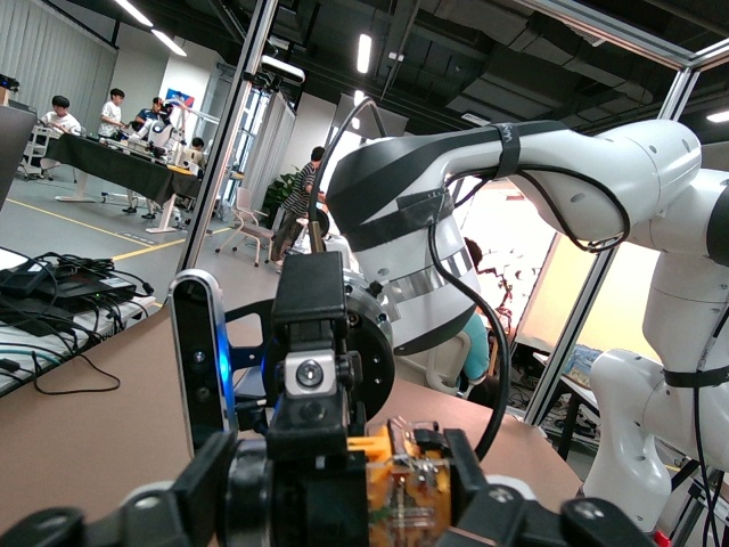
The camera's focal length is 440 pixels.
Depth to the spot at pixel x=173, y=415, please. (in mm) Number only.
838

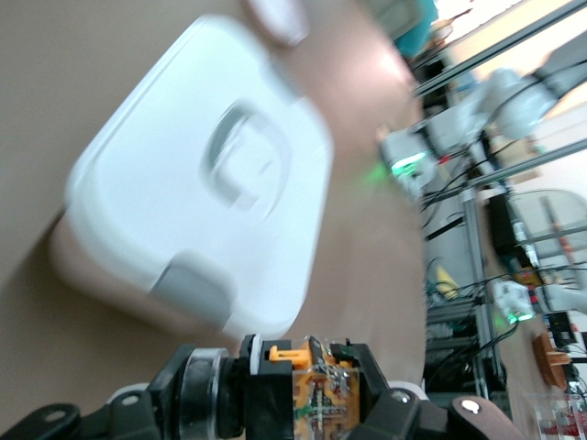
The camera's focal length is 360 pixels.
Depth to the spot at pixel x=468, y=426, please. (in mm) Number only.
90

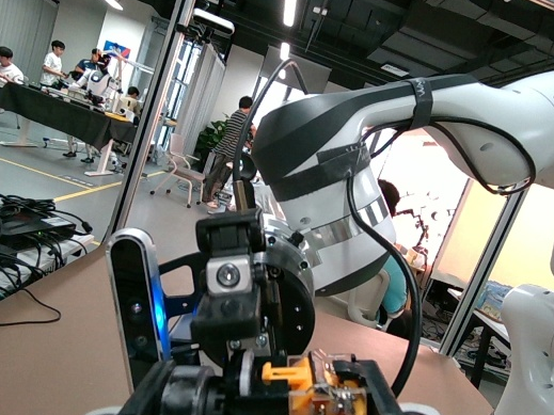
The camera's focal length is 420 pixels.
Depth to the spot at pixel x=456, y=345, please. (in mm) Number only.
1474

